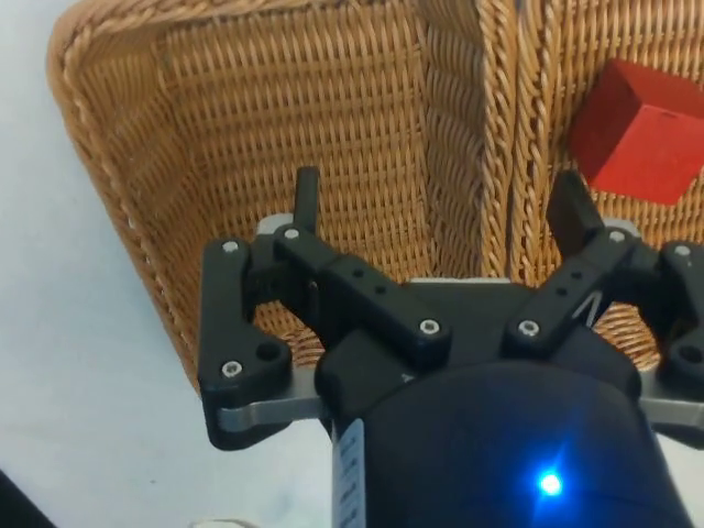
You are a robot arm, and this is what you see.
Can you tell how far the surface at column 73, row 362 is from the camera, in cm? 50.4 centimetres
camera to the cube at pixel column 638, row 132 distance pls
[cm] 32.0 centimetres
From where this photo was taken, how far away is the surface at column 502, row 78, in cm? 29.6 centimetres
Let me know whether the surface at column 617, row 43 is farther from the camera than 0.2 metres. yes
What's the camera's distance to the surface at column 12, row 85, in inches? 13.7 inches
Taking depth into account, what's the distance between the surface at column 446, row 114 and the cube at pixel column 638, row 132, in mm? 93 millimetres
